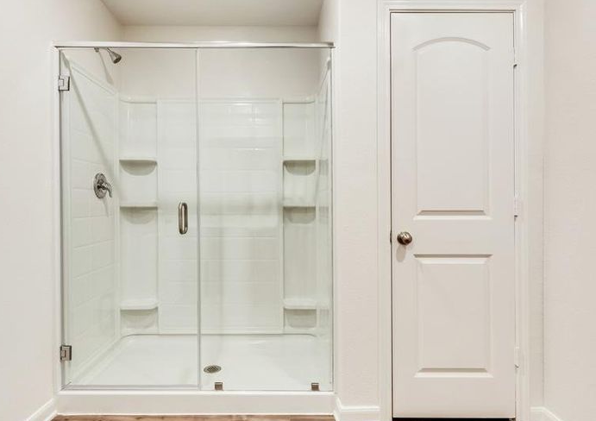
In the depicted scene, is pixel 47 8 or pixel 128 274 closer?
pixel 47 8

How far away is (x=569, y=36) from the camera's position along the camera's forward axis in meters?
1.88

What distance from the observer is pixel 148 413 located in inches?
82.5

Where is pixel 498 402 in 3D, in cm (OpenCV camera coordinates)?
(102, 97, 199)

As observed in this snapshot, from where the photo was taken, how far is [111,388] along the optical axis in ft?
7.01

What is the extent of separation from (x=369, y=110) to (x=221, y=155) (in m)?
1.14

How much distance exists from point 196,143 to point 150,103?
629 millimetres

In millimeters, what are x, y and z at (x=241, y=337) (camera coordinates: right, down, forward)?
(-398, 892, 2783)

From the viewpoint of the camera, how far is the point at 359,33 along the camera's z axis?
205 cm

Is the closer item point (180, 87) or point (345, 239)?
point (345, 239)

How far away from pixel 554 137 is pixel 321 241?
1.31 metres

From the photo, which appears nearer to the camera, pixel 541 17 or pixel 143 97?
pixel 541 17

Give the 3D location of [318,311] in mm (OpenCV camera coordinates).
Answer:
(132, 648, 2538)

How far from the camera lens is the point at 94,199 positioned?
99.4 inches

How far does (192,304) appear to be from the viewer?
8.85ft

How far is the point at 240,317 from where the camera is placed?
9.23 ft

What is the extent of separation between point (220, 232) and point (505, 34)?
206cm

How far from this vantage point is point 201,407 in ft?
6.89

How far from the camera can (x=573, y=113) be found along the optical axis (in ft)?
6.05

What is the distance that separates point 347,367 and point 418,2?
1.86 metres

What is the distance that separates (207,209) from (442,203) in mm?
1529
